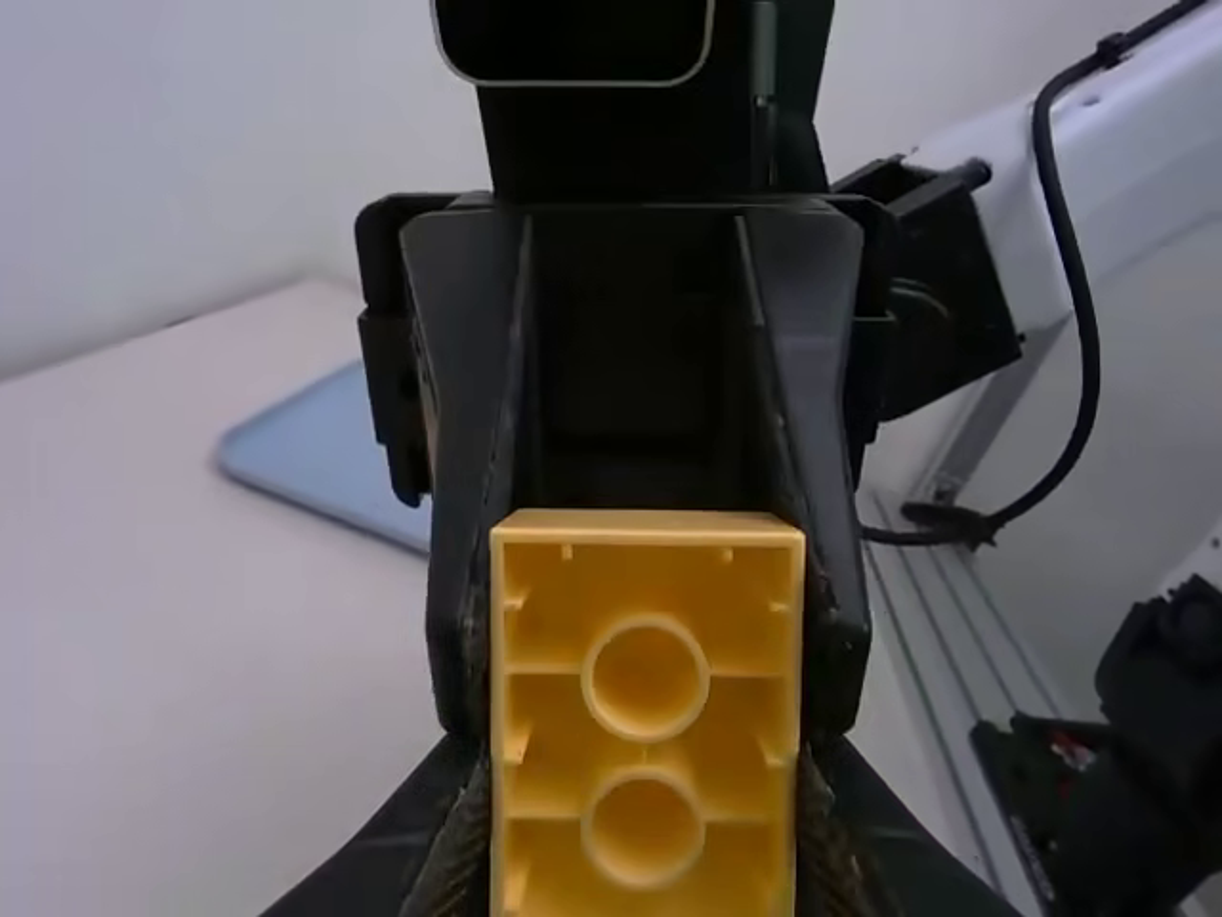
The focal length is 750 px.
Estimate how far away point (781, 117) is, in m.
0.19
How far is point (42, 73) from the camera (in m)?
0.47
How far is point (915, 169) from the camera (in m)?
0.23
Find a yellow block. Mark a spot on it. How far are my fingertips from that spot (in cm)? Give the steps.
Where the fingertips would meet: pixel (631, 736), depth ≈ 9.5 cm
Yellow block: pixel (646, 629), depth ≈ 7.8 cm
Ahead = object depth − fingertip depth = 7.8 − 9.5 = -1.7 cm
Right of the fingertips ≈ 0.1 cm
Down from the fingertips ≈ -1.7 cm
Distance = √(ahead² + right² + down²) = √((-1.7)² + 0.1² + (-1.7)²) = 2.4 cm
